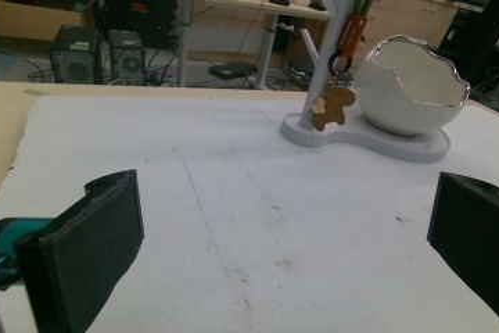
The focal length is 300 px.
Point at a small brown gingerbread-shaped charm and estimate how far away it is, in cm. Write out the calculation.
Position in the image: (337, 97)
Opposite edges: (320, 131), (342, 86)
Apparent span = √((342 − 320)² + (131 − 86)²) = 50 px
True span ≈ 5.5 cm
Depth = focal length × true span ÷ apparent span = 300 × 5.5 ÷ 50 = 33.0 cm
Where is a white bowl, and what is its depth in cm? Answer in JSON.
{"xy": [410, 72], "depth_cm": 41.9}
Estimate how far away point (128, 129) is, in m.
0.30
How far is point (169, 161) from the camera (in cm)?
27.4
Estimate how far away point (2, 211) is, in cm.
19.6
